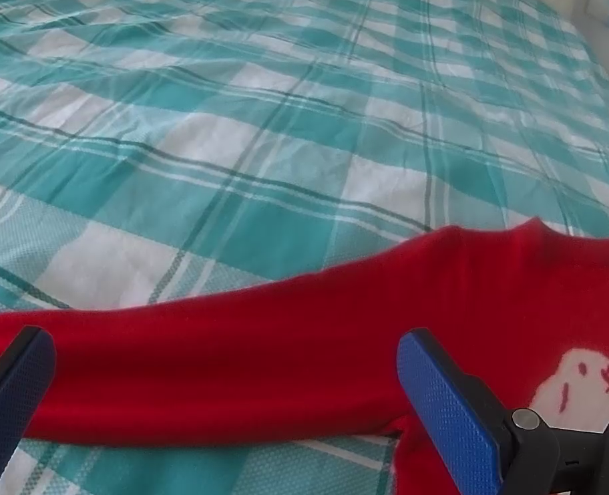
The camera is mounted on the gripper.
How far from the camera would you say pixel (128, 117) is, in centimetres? The depth is 37.9 cm.
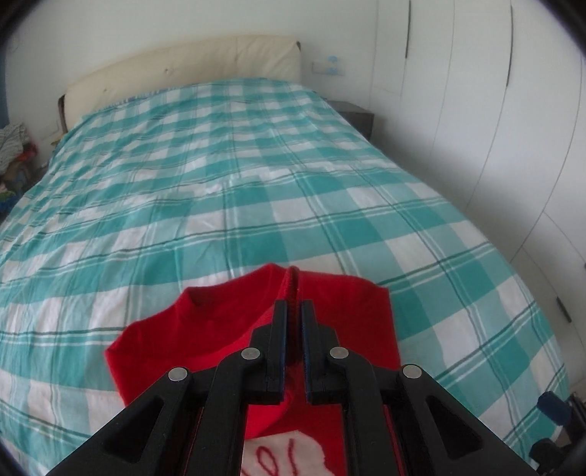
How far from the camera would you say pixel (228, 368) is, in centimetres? The depth is 6.9 cm.
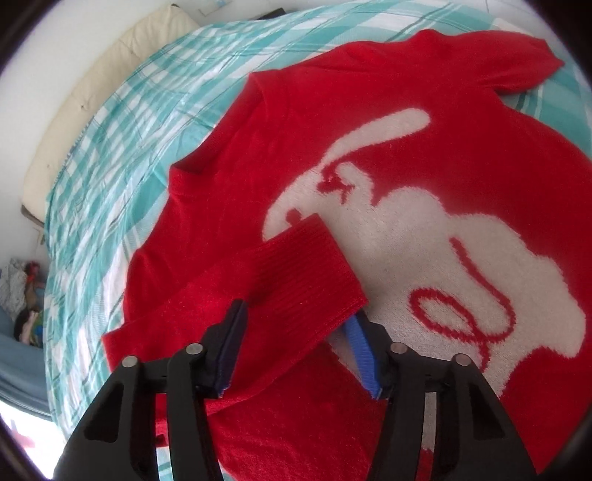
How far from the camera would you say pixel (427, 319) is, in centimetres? The depth is 8.8 cm.
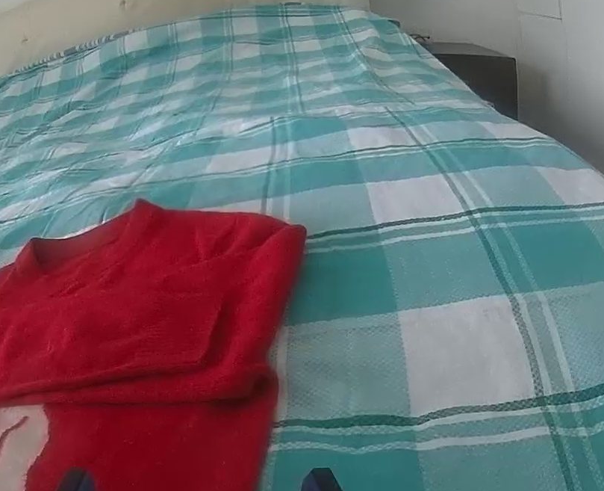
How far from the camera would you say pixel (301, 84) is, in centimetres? The depth is 96.6 cm.
